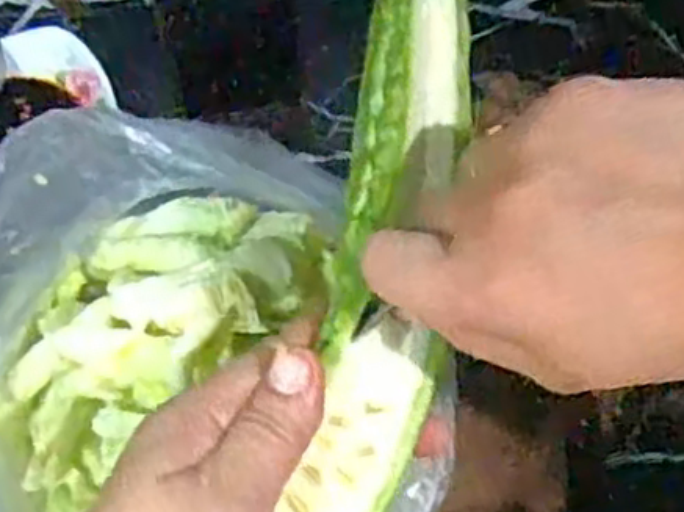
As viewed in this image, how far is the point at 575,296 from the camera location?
26.8 centimetres

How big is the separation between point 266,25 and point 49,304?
0.200 meters

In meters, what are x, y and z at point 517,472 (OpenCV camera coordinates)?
(0.074, 0.092, 0.435)

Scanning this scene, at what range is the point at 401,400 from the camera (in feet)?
1.031

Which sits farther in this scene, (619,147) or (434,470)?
(434,470)

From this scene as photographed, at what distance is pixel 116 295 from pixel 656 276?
8.13 inches

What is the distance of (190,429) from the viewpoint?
29.0 cm

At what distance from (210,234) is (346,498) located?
6.39 inches

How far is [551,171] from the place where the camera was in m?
0.272

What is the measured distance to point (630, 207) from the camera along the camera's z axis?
267mm

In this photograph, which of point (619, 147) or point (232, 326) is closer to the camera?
point (619, 147)

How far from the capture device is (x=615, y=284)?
0.266 m

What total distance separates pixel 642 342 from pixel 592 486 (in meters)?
0.230

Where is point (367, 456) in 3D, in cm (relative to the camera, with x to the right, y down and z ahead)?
(0.7, 6.0, 30.7)

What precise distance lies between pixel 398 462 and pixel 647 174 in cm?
11.2

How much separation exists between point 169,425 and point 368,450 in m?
0.059

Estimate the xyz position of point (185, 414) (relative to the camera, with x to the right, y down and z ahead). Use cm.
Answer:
(-4.5, 4.6, 29.7)

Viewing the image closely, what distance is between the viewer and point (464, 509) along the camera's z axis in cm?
42.2

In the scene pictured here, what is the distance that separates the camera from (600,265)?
0.874 ft

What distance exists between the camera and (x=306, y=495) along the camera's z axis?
11.79 inches
